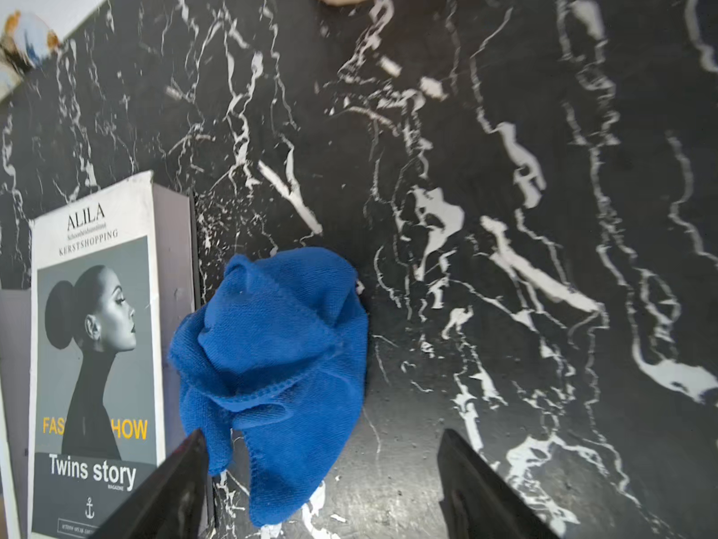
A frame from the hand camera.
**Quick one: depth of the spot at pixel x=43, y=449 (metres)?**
~0.227 m

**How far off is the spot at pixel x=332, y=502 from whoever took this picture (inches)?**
~8.1 in

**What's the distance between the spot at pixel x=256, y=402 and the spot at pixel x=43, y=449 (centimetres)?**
~23.3 cm

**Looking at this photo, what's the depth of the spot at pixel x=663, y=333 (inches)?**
~6.7 in

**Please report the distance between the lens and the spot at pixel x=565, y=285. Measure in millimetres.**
~182 mm

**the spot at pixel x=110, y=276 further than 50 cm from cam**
No

